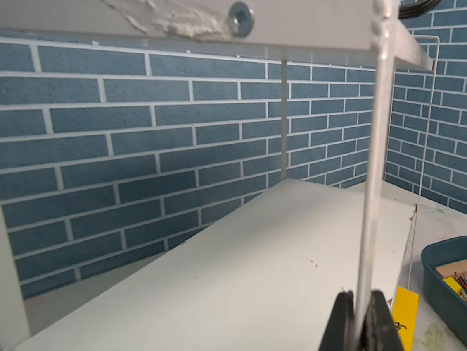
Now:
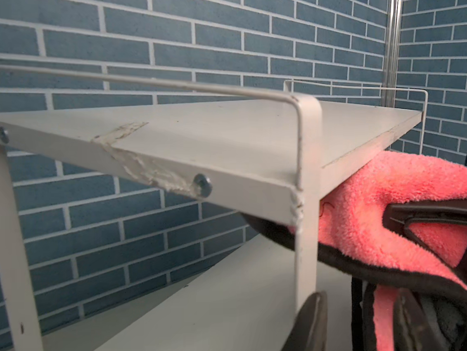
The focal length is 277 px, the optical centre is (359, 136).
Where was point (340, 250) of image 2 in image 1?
moved
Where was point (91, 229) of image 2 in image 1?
[85, 191]
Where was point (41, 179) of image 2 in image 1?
[29, 134]
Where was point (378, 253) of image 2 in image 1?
moved
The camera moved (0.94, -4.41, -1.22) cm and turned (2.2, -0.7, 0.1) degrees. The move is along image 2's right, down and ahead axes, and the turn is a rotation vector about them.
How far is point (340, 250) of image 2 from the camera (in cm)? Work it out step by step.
Same point in image 1: it moved, so can't triangulate
Depth by eye ~ 11.9 cm
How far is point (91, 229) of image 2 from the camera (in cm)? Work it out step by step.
Same point in image 1: (85, 191)
Lens distortion: small, but non-square pixels can throw off triangulation
Depth by eye ~ 45.6 cm
